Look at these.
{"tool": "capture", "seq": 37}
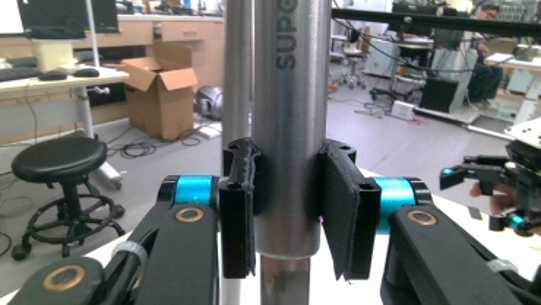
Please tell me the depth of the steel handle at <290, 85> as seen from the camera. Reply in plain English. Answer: 9 cm or so.
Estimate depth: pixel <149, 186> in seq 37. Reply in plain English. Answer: The depth is 181 cm.
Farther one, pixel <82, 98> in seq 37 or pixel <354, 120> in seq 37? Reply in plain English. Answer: Pixel <354, 120> in seq 37 is further away.
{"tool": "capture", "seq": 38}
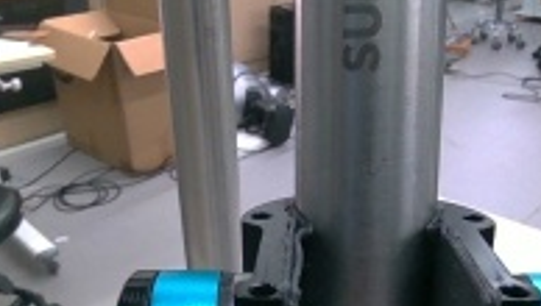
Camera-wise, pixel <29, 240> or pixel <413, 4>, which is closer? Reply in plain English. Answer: Going with pixel <413, 4>.
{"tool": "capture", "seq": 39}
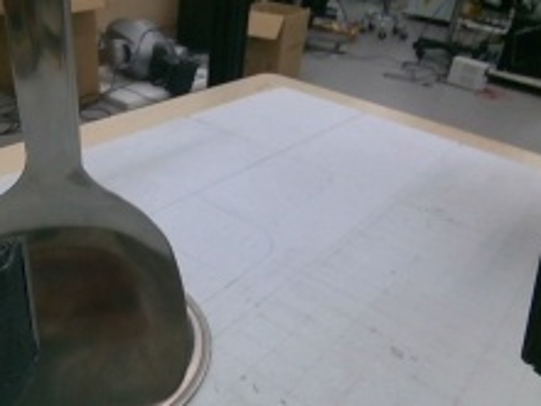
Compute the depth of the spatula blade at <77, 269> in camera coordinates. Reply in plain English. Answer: Somewhere near 21 cm.
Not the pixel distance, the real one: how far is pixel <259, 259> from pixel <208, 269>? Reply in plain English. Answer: Looks like 4 cm.
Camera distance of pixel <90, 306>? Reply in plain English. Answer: Roughly 21 cm from the viewpoint.
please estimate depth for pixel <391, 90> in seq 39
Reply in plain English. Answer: About 322 cm.
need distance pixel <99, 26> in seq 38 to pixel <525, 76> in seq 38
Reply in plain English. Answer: Somewhere around 259 cm.
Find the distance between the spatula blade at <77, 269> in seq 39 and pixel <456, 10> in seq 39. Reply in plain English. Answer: That's roughly 472 cm.
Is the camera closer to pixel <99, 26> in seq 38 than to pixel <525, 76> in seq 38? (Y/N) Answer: Y
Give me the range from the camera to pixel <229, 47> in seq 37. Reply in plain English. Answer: It's roughly 19 cm from the lens.
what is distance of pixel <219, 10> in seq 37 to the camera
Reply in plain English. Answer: I'd estimate 324 cm.
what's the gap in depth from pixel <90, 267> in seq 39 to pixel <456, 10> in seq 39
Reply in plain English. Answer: Roughly 419 cm.
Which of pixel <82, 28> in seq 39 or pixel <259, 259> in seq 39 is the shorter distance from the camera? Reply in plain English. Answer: Pixel <259, 259> in seq 39, I think.
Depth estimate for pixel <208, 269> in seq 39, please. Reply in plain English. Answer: It's 36 cm away.
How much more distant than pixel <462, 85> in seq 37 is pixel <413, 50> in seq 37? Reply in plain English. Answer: Roughly 60 cm.
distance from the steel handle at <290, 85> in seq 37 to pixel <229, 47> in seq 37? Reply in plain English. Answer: It comes to 12 cm.
